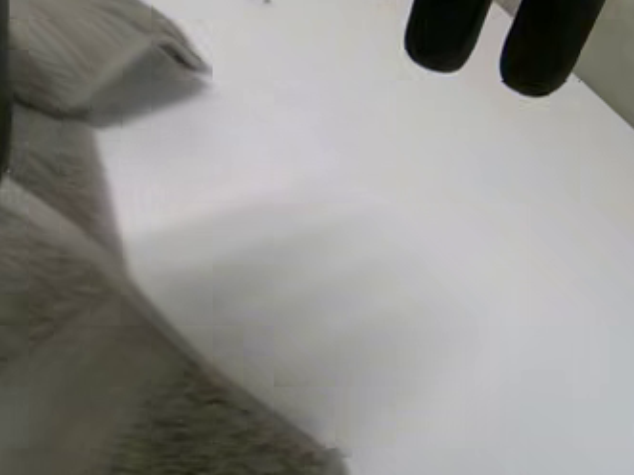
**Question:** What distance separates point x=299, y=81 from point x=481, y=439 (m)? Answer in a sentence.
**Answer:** Point x=299, y=81 and point x=481, y=439 are 0.219 meters apart.

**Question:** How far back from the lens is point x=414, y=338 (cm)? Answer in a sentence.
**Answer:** Point x=414, y=338 appears at a camera distance of 33.8 centimeters.

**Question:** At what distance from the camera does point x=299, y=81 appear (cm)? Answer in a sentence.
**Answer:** The estimated depth of point x=299, y=81 from the camera is 43.0 centimeters.

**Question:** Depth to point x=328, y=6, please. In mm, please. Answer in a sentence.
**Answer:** The camera is separated from point x=328, y=6 by 508 millimeters.

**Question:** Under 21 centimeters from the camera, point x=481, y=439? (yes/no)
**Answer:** No.

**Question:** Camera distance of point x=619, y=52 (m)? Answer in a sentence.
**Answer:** The distance between the lens and point x=619, y=52 is 0.625 meters.

